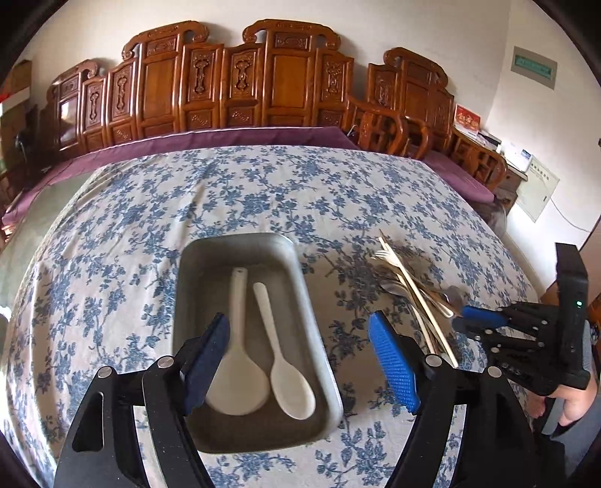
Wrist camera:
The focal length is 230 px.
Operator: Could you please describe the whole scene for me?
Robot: A round-edged table with a blue and white floral cloth holds a grey tray with two pale utensils, and a bundle of chopsticks and metal cutlery lies to its right. Black gripper parts with blue pads reach in from the bottom, and a hand at the right holds another black gripper device. Carved wooden seating with purple cushions stands behind the table against a white wall.
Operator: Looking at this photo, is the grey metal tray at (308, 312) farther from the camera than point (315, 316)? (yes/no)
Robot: no
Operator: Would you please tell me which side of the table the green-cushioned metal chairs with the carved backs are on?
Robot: The carved-back seats are made of brown wood with purple cushions rather than green-cushioned metal, and they are on the far side of the table.
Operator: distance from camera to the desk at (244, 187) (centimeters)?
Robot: roughly 41.1 centimetres
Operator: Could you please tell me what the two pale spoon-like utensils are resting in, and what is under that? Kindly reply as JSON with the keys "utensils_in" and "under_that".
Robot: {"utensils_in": "grey rectangular tray", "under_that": "table covered with a floral tablecloth"}
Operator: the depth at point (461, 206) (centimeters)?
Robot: roughly 50.6 centimetres
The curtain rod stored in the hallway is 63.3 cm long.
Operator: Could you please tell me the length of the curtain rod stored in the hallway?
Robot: The curtain rod stored in the hallway is 63.3 cm long.
